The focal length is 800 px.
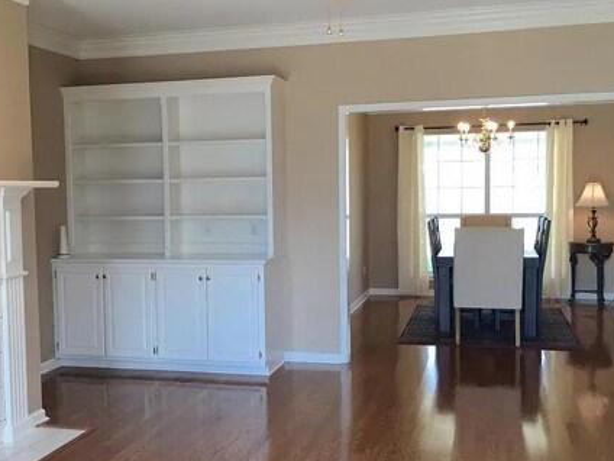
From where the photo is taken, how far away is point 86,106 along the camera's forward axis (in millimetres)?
6431

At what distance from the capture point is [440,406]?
4.98 m

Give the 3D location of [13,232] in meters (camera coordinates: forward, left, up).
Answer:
(4.23, 1.59, -0.01)

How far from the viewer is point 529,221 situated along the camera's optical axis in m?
9.68

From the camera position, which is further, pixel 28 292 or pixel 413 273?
pixel 413 273

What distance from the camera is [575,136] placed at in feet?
31.2

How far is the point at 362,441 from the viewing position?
4.30 m

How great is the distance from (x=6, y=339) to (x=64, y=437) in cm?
63

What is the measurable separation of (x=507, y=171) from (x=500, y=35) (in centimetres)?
415

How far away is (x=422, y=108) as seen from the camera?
5.92m

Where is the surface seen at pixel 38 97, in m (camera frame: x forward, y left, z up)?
(5.89, 2.01, 0.99)

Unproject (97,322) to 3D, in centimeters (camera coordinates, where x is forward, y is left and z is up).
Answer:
(600, 160, -70)

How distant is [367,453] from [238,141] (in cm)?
279

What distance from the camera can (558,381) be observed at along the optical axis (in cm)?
560

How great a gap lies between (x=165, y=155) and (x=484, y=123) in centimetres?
404

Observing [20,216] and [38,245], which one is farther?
[38,245]

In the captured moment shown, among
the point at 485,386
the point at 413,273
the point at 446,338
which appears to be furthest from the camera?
the point at 413,273

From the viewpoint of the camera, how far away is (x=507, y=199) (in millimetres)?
9749

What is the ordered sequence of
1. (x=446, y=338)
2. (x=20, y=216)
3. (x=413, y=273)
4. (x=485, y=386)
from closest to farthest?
(x=20, y=216)
(x=485, y=386)
(x=446, y=338)
(x=413, y=273)

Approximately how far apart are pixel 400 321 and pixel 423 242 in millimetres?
1948

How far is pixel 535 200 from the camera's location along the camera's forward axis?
31.7ft

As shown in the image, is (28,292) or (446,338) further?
(446,338)

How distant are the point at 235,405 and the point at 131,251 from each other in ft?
6.28
